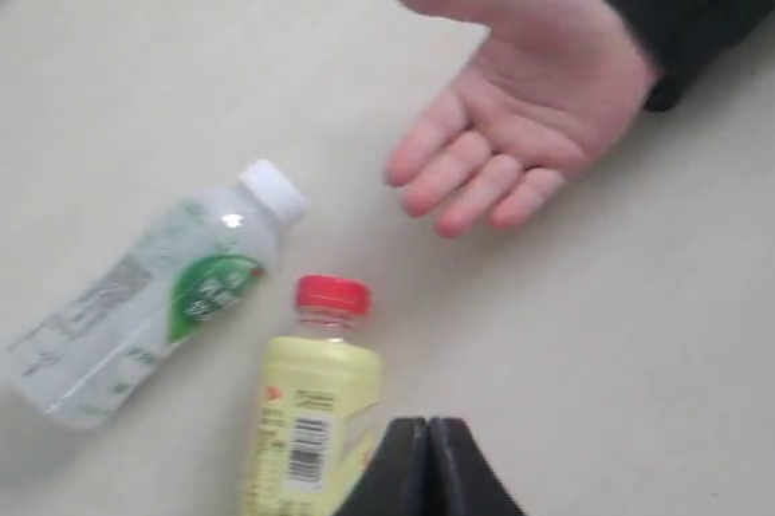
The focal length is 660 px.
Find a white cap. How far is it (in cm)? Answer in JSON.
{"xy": [274, 193], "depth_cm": 36.2}
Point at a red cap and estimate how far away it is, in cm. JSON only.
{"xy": [333, 296], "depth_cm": 35.0}
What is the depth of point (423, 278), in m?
0.401
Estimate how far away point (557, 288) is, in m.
0.398
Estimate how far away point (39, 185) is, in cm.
41.2
